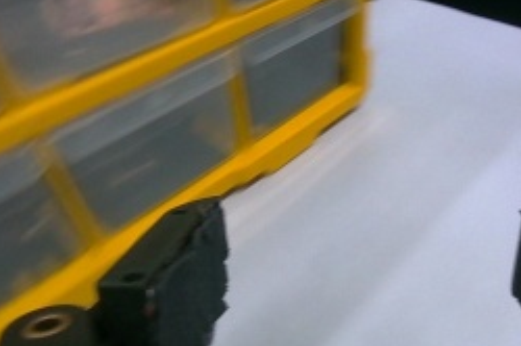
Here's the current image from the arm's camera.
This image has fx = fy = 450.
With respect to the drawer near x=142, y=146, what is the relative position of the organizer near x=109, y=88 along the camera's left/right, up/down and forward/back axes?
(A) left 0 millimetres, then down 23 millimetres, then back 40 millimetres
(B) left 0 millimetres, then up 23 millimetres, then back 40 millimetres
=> B
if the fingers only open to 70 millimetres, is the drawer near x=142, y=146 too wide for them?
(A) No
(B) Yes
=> B
